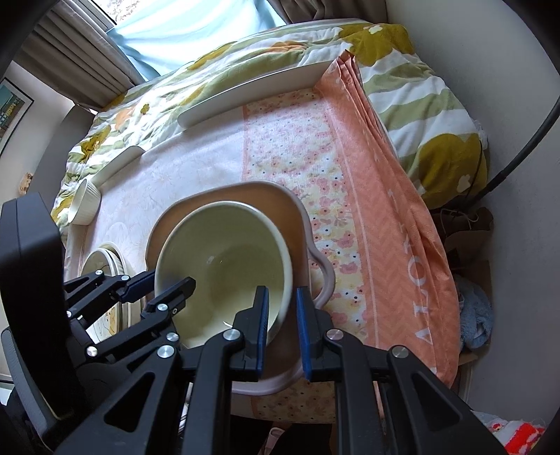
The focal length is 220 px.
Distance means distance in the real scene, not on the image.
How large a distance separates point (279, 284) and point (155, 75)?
5.854ft

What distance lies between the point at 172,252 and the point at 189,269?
0.019m

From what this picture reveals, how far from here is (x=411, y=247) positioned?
149 millimetres

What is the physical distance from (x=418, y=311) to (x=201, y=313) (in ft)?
0.570

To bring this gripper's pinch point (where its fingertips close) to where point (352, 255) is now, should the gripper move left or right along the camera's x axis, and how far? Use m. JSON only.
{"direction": "right", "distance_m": 0.060}

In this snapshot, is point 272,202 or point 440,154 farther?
point 440,154

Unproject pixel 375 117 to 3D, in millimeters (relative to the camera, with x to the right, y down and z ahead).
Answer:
(86, -111, 158)

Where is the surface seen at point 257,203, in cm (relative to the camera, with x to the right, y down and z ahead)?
(-1.6, -2.5, 14.9)

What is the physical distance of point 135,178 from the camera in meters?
0.322

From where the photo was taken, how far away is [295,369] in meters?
0.105

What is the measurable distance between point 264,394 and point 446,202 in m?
0.493

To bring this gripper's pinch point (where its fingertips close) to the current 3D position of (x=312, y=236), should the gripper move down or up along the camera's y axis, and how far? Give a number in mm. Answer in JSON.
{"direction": "up", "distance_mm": 38}

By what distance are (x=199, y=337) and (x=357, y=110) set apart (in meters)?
0.241

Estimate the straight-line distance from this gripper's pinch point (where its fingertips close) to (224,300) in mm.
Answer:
56

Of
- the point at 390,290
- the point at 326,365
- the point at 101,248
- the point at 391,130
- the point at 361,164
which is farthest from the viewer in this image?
the point at 391,130

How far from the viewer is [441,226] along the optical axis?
0.487 m

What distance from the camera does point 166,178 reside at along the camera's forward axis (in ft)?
0.933

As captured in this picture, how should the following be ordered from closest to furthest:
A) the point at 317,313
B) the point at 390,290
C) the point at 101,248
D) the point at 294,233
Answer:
the point at 317,313, the point at 294,233, the point at 390,290, the point at 101,248

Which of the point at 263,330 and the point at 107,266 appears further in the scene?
the point at 107,266

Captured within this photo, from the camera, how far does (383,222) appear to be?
0.172 meters

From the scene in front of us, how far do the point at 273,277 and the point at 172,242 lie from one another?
78 millimetres

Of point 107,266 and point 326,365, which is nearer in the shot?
point 326,365

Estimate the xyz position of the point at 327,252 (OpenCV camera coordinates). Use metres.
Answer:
(0.040, 0.011, 0.181)

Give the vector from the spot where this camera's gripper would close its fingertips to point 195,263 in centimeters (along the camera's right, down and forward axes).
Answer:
(-6.7, -1.8, 2.9)

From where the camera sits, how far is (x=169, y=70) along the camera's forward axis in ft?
3.316

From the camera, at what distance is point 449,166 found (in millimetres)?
322

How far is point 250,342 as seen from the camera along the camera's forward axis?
0.076m
